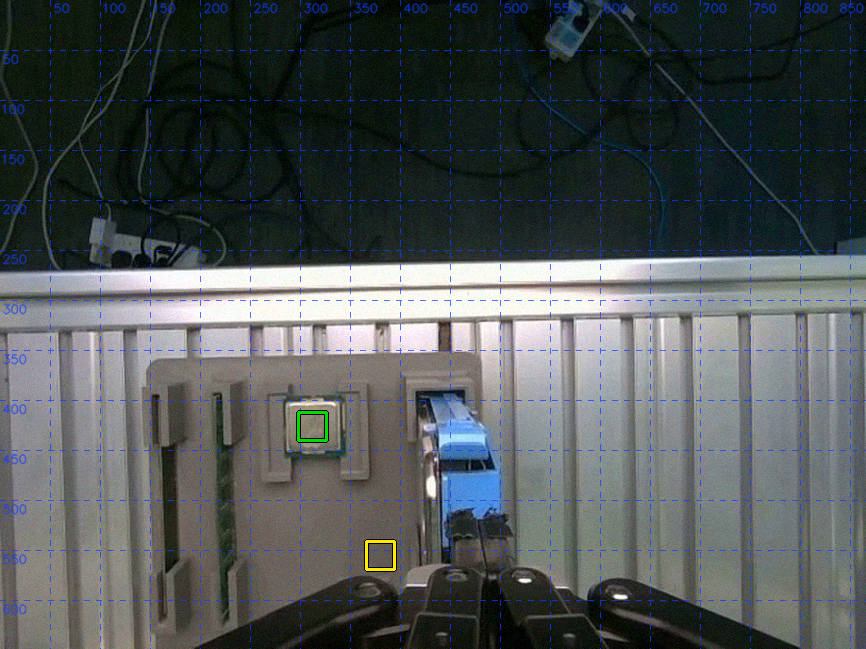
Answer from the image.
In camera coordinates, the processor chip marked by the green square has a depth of 32.0 centimeters.
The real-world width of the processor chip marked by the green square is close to 3.5 centimeters.
